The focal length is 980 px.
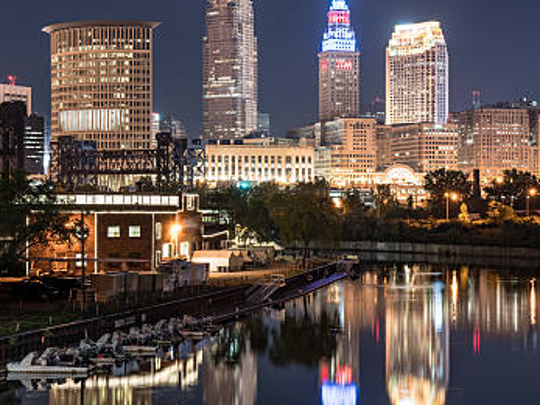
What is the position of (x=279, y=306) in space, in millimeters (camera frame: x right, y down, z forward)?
(707, 7696, 73101)

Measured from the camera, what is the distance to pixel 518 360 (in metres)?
53.2

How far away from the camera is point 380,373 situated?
1944 inches

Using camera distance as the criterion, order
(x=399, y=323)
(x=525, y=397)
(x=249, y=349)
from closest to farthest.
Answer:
(x=525, y=397) < (x=249, y=349) < (x=399, y=323)

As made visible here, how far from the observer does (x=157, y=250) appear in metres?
76.6

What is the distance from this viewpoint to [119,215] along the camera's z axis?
2988 inches

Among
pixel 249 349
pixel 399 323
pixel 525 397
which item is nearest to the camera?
pixel 525 397

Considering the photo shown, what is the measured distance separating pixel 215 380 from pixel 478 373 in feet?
45.0

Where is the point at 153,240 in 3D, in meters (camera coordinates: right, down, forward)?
(-8.90, 2.92, 75.76)

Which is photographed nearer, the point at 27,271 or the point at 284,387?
the point at 284,387

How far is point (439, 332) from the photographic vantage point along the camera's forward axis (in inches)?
2458

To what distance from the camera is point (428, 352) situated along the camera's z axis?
55.4 metres

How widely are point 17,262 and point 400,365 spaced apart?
87.9 ft

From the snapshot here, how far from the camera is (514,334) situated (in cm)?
6195

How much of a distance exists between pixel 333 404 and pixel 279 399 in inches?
99.6

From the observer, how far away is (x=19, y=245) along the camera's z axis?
60.9 metres

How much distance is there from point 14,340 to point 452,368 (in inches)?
863

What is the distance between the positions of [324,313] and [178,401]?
30.3m

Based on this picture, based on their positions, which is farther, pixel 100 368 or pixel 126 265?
pixel 126 265

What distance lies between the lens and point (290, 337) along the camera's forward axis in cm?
5967

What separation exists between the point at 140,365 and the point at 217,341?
8.22m

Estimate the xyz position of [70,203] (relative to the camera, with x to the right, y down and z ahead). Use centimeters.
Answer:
(-1503, 6, 7522)
